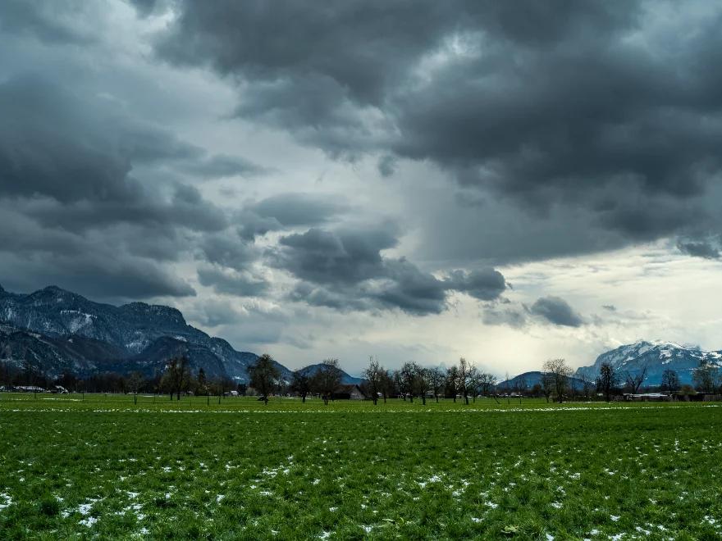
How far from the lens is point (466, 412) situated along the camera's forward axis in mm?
64777

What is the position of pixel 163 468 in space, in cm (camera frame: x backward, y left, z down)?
(-2267, 815, 829)

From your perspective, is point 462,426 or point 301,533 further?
point 462,426

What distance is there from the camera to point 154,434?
35.1 metres

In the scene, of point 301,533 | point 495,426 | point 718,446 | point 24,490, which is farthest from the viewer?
point 495,426

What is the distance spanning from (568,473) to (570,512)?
22.6 ft

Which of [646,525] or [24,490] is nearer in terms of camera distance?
[646,525]

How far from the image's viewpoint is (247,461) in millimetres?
24516

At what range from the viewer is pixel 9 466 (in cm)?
2207

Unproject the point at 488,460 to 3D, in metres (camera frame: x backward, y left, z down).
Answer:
(-24.52, -5.99, 8.92)

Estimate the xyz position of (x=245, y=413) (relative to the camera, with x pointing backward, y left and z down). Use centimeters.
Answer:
(-6176, 1304, 1651)

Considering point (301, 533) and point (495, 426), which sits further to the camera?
point (495, 426)

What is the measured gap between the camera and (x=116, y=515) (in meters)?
15.0

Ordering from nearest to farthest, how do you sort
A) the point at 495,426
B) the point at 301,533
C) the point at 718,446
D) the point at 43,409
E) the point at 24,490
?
the point at 301,533
the point at 24,490
the point at 718,446
the point at 495,426
the point at 43,409

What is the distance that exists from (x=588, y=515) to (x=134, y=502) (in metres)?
13.4

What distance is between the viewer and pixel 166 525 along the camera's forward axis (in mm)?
13976

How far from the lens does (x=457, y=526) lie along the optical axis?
13.7 metres

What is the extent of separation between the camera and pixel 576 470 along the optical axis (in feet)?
71.3

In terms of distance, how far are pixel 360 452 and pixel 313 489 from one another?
915 centimetres

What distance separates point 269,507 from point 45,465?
12.3 metres

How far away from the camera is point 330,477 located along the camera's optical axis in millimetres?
20734

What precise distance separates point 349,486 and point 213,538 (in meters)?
6.83

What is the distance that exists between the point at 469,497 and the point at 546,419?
1410 inches
